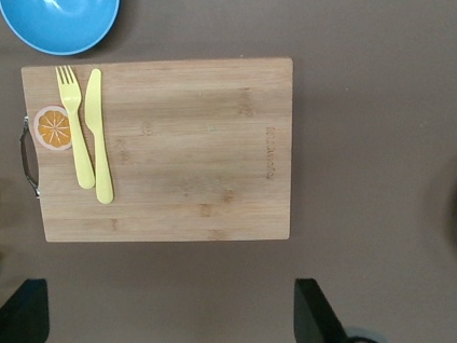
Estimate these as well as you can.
**The cutting board less wide than 20 centimeters? Reply YES or NO.**
NO.

**Depth to the cutting board, please. Use cm. Answer in a sentence.**
It's roughly 53.0 centimeters from the lens.

